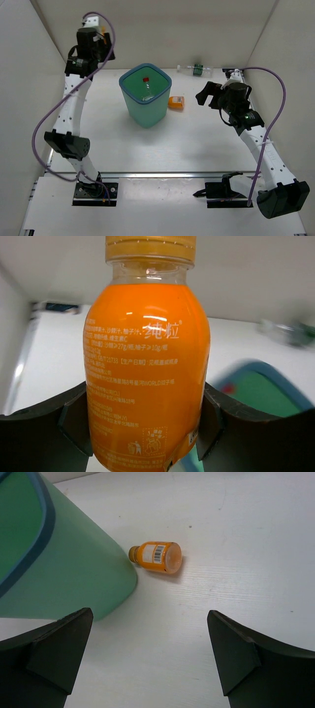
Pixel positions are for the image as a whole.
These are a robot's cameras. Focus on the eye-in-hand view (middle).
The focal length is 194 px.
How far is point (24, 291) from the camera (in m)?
0.521
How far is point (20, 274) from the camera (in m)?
0.495
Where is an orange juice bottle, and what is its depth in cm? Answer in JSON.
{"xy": [146, 359], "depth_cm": 7.2}
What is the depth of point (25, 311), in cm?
52.9
